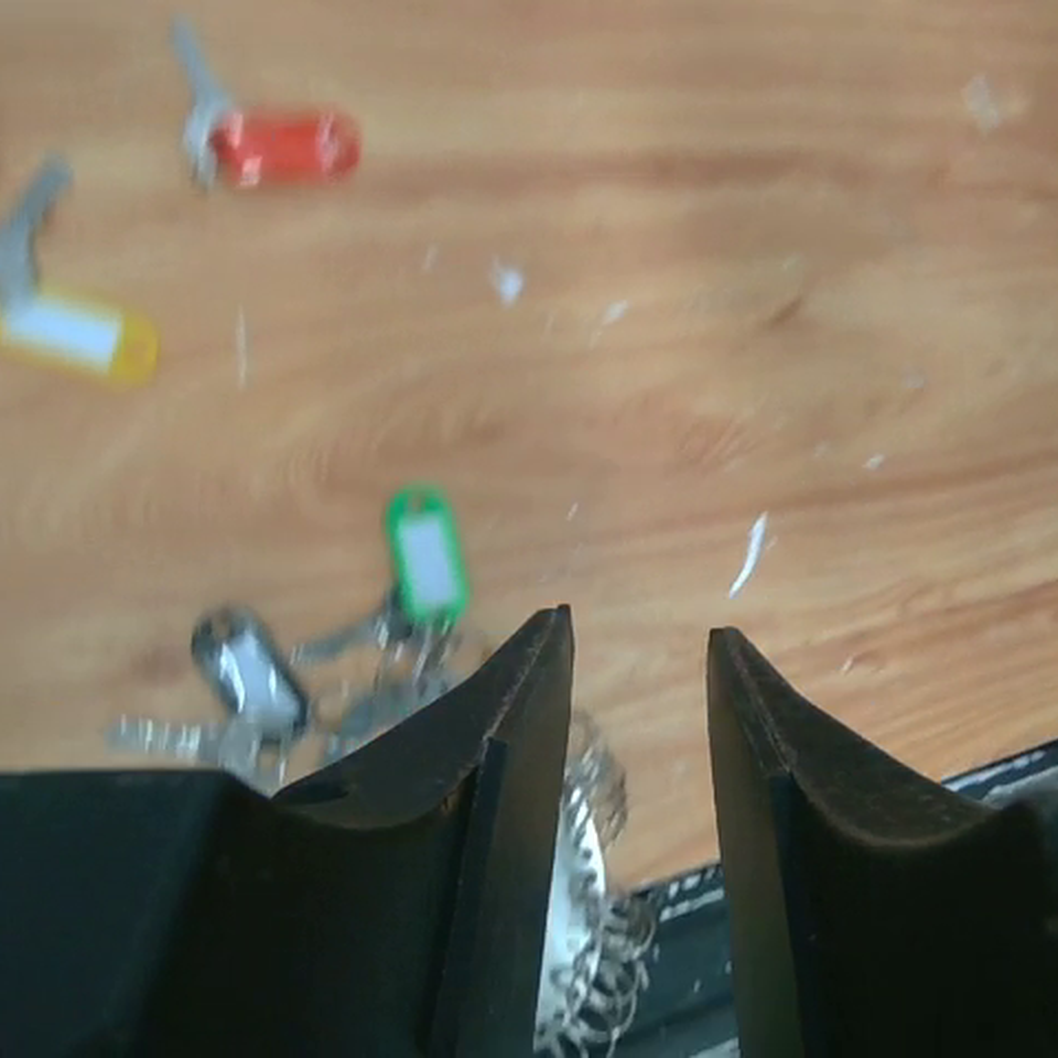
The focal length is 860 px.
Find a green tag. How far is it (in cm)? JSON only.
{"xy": [419, 523], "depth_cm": 29.2}
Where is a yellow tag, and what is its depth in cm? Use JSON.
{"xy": [62, 331], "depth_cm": 26.0}
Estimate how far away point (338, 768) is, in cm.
8.5
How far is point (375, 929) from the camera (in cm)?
5.4
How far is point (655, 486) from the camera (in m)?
0.327
